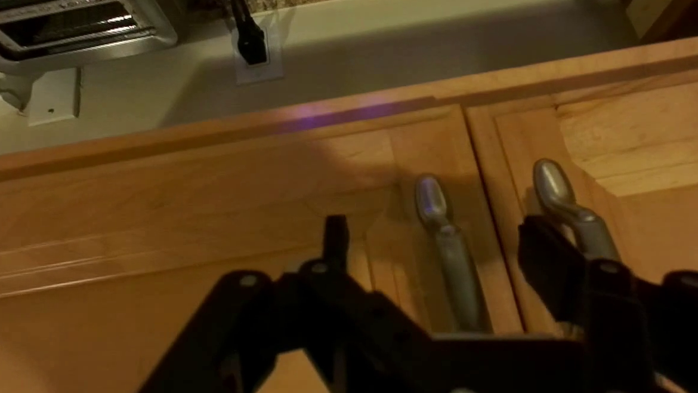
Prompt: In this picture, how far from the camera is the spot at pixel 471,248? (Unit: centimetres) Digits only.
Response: 19.0

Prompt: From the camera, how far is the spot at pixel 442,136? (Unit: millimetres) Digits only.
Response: 216

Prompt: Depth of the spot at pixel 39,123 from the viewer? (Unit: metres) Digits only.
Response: 0.619

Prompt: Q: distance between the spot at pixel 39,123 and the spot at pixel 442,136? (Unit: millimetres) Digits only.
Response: 628

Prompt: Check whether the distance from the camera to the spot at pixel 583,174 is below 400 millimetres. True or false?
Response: True

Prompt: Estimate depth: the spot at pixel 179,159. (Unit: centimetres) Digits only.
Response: 23.1

